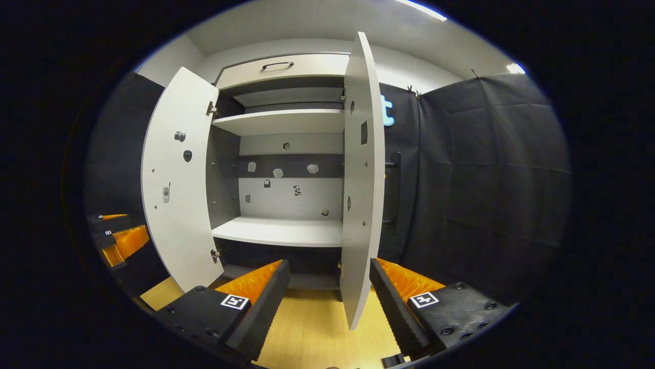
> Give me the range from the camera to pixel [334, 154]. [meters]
Around 0.350 m.
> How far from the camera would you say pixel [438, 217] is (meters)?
Around 0.421 m.
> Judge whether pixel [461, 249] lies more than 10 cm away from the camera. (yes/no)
Yes.
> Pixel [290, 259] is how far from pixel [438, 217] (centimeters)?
Around 44.4 cm.
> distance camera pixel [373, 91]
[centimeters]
Around 9.1 cm.
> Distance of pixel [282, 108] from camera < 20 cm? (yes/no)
No.
